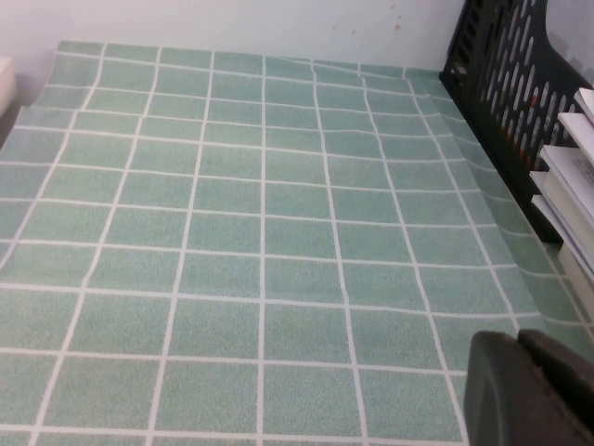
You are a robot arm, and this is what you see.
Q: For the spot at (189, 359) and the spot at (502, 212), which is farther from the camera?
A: the spot at (502, 212)
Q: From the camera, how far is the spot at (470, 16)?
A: 54 centimetres
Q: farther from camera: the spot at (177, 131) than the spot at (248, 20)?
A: no
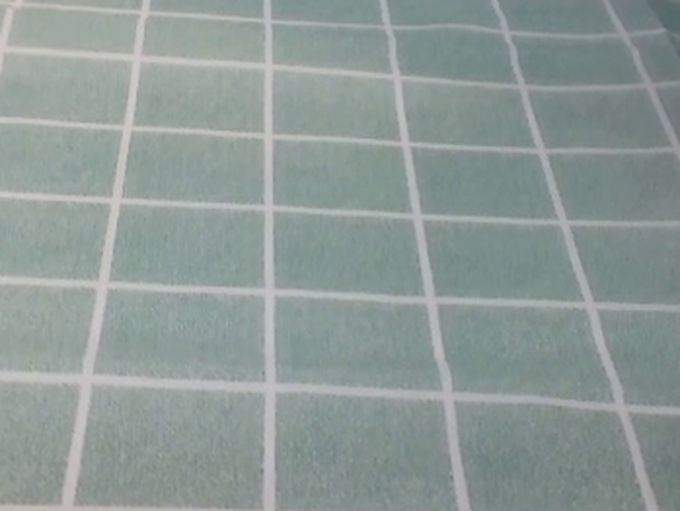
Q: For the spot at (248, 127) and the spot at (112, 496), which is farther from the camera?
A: the spot at (248, 127)
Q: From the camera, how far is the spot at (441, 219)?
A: 39 centimetres
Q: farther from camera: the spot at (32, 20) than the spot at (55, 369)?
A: yes
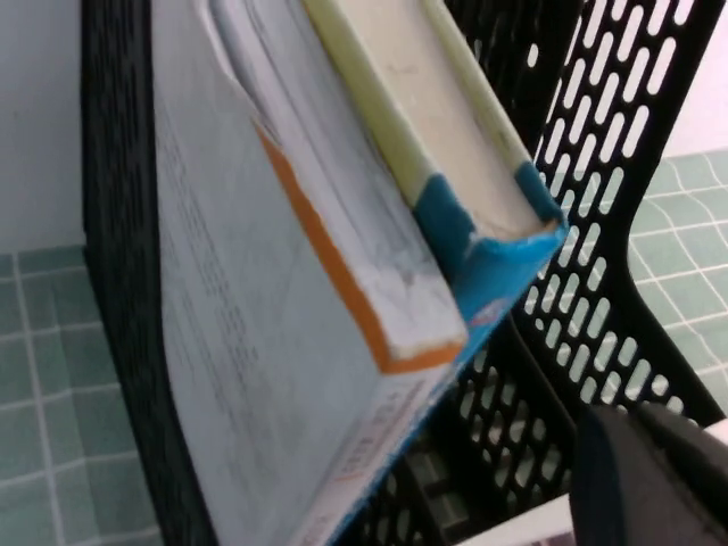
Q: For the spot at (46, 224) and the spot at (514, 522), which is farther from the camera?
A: the spot at (46, 224)
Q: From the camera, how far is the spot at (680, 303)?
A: 56 centimetres
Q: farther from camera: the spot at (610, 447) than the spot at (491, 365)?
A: no
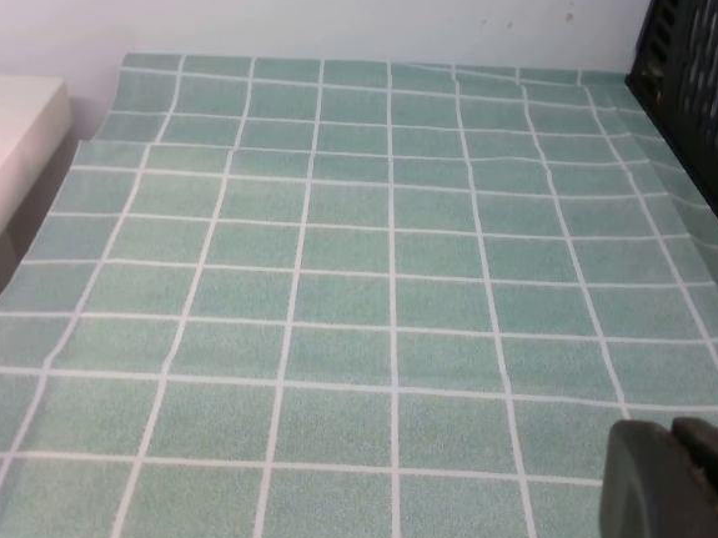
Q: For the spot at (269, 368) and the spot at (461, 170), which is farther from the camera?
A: the spot at (461, 170)
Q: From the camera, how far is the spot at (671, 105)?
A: 52 centimetres
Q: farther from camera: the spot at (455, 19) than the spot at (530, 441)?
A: yes
